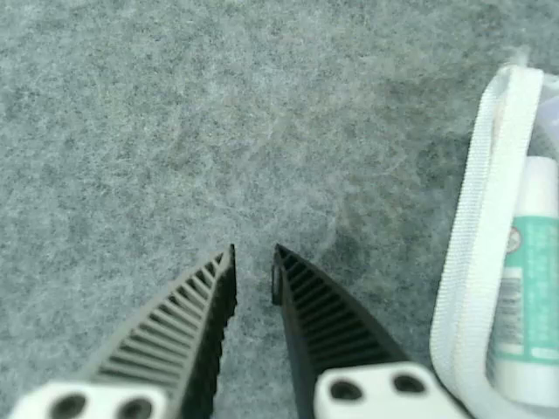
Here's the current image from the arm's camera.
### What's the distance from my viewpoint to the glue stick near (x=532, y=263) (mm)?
129 mm.

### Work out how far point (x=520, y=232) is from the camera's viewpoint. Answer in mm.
132 mm.

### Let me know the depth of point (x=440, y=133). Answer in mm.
174 mm.

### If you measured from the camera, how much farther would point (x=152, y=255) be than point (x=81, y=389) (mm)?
96 mm.

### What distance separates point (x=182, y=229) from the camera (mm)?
173 mm.

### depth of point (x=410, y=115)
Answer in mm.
176 mm.

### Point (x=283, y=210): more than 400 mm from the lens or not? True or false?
False.

